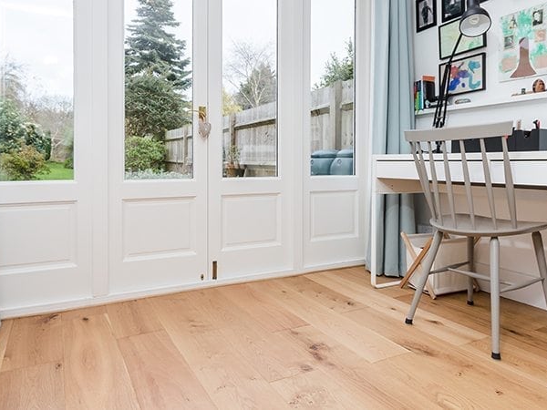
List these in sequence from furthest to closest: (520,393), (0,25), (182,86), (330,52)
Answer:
(330,52)
(182,86)
(0,25)
(520,393)

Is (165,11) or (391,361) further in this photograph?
(165,11)

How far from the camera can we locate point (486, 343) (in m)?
1.71

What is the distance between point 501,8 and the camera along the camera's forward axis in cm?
232

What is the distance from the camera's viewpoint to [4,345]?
1724mm

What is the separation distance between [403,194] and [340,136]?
58cm

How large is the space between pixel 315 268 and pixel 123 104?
5.06 ft

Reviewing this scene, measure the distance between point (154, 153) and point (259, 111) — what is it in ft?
2.28

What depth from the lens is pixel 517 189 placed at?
7.31ft

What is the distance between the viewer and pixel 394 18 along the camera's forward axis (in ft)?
8.83

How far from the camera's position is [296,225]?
9.10ft

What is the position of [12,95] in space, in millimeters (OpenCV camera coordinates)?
(-1213, -510, 2024)

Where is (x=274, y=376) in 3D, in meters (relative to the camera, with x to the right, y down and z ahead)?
(0.00, 0.58, 1.47)

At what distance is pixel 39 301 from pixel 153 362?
0.87 meters

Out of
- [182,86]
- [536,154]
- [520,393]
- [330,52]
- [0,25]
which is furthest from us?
[330,52]

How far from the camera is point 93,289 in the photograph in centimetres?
222

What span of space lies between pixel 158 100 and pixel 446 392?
6.29 ft

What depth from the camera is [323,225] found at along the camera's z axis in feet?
9.49

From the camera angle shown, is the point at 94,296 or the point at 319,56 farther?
the point at 319,56

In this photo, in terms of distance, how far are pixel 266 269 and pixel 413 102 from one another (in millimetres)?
1420

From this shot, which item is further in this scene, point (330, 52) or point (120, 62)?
point (330, 52)

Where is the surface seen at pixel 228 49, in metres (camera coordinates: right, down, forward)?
(-0.26, -0.90, 2.52)

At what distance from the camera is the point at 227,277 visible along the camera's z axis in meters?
2.58
